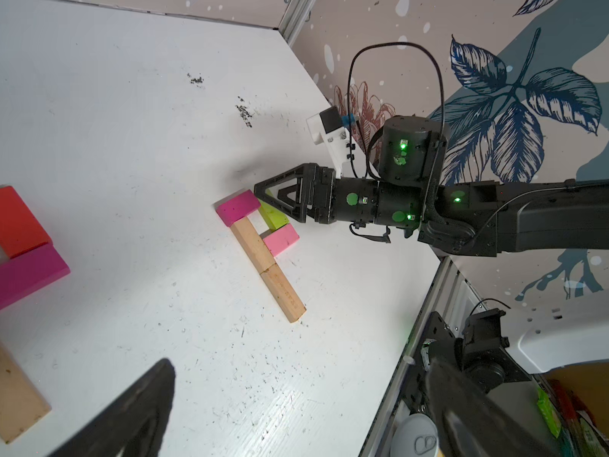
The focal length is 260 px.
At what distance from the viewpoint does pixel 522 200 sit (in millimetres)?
265

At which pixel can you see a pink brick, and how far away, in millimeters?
(281,238), 384 millimeters

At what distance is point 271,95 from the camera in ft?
1.76

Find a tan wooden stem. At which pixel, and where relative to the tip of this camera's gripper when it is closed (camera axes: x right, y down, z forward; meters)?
(268, 265), offset (-0.048, -0.002, 0.257)

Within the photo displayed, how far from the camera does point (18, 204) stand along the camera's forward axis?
0.747 ft

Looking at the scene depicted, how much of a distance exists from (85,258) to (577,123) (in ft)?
2.39

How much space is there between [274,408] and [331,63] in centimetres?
72.5

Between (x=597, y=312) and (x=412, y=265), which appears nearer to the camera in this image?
(x=597, y=312)

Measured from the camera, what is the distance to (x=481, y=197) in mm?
291

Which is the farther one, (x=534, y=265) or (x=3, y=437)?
(x=534, y=265)

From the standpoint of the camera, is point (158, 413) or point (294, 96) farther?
point (294, 96)

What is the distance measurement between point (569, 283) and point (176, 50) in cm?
87.9

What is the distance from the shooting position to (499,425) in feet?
0.22

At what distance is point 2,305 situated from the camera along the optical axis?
20.3 cm

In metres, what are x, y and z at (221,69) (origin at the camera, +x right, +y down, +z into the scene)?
(-0.160, -0.286, 0.483)

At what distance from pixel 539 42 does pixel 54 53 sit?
0.72m

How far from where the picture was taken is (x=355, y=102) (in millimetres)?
682

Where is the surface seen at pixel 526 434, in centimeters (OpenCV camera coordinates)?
(5.4, 4.7, 6.4)

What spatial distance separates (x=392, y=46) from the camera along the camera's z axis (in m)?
0.57
